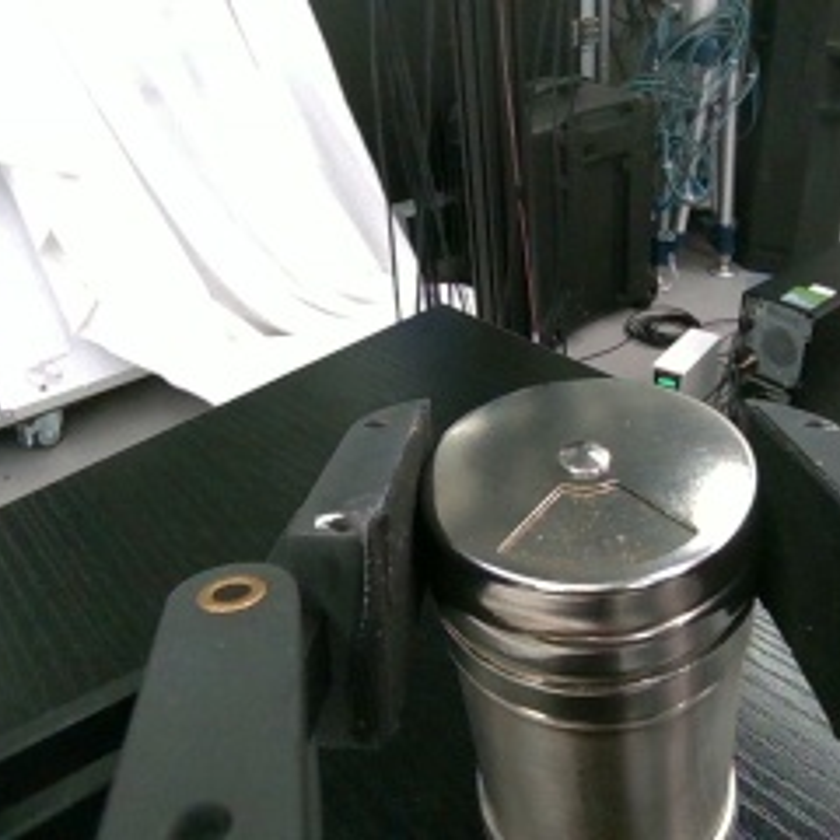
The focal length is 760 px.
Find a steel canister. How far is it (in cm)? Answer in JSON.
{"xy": [589, 596], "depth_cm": 7.0}
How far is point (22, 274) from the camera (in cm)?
152.4
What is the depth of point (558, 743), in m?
0.078
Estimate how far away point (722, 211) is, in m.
2.262
